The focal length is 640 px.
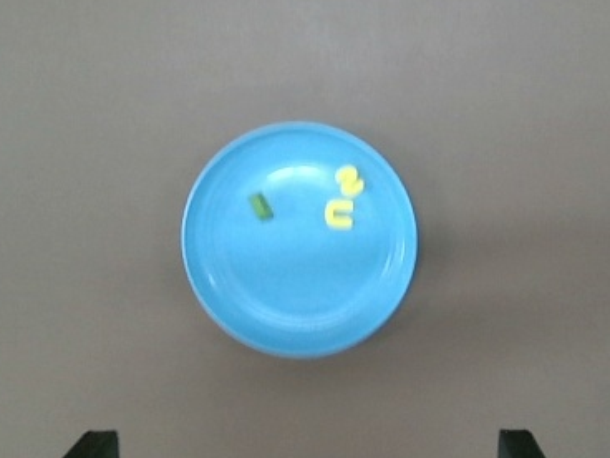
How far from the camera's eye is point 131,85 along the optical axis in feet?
1.82

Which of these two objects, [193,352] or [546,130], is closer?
[546,130]

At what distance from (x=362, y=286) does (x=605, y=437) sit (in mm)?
263

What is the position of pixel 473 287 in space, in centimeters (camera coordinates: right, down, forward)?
(14.8, 5.1, 55.7)

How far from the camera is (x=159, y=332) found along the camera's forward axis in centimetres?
58.9

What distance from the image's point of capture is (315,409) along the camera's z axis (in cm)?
58.8

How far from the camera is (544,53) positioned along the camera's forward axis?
519 millimetres

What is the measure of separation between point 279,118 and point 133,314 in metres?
0.22

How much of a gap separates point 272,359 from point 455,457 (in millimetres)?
189

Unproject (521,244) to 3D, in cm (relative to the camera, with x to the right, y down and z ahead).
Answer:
(18.8, 1.4, 54.7)

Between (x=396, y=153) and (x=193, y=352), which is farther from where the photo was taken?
(x=193, y=352)

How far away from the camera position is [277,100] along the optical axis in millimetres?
545

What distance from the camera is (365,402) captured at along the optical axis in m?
0.58

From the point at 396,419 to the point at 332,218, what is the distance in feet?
0.64

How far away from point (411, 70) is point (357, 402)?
297 mm

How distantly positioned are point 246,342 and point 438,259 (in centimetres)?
18.0

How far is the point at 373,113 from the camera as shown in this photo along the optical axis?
1.770 feet

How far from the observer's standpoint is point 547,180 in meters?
0.54

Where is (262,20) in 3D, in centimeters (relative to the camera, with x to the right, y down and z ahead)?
(-3.5, -17.5, 53.5)

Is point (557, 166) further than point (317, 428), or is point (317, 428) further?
point (317, 428)

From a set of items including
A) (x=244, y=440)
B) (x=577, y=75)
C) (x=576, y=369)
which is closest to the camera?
(x=577, y=75)

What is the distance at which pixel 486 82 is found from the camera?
1.729 ft

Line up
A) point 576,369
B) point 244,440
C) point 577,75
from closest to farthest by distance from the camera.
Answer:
point 577,75 < point 576,369 < point 244,440
